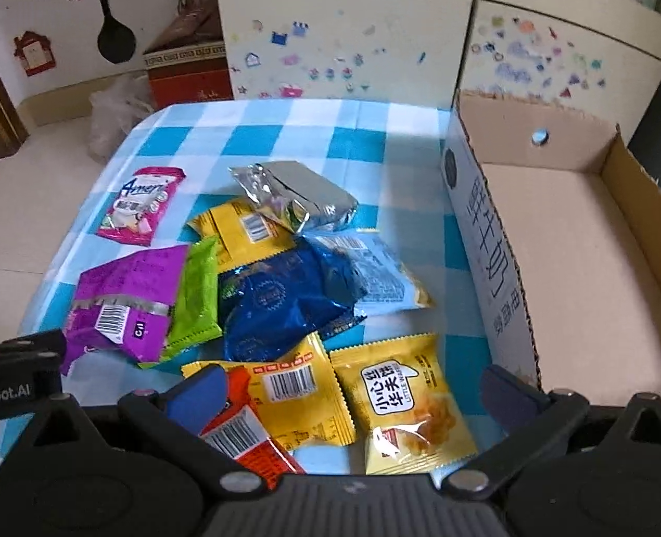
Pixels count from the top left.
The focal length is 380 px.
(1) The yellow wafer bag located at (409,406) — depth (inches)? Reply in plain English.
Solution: Relative to the camera, the yellow wafer bag located at (409,406) sits at a depth of 8.4 in.
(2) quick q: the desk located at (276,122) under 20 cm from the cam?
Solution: No
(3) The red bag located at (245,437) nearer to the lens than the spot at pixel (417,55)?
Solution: Yes
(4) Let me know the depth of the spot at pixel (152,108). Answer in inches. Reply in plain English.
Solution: The spot at pixel (152,108) appears at a camera distance of 28.5 in.
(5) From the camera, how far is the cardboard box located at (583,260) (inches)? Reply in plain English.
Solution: From where the picture was taken, the cardboard box located at (583,260) is about 10.8 in away.
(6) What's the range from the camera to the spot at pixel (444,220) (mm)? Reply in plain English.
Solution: The spot at pixel (444,220) lies at roughly 314 mm from the camera.
